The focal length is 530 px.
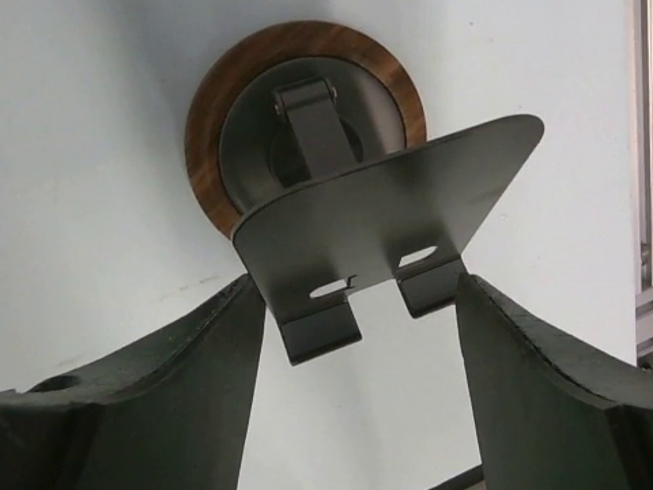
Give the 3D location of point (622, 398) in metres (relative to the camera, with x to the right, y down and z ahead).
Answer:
(0.037, 0.019, 0.064)

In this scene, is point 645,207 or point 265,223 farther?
point 645,207

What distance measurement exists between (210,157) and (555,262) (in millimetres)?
181

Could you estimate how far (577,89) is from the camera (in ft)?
0.757

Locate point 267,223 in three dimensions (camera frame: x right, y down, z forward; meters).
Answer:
(-0.011, -0.004, 0.102)

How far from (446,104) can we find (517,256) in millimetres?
90

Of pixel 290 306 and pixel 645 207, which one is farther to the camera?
pixel 645 207

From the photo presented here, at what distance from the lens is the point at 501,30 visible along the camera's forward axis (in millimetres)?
211

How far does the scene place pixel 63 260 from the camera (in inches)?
8.01

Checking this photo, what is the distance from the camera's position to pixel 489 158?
4.32 inches

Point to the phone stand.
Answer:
(378, 214)

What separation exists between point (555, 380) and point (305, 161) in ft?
0.366

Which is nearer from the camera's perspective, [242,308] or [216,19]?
[242,308]

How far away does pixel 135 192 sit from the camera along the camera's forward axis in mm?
200

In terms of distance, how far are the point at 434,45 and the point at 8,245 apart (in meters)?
0.175

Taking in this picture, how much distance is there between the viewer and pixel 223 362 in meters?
0.108

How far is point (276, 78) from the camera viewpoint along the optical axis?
0.185m

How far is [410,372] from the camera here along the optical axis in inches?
10.69
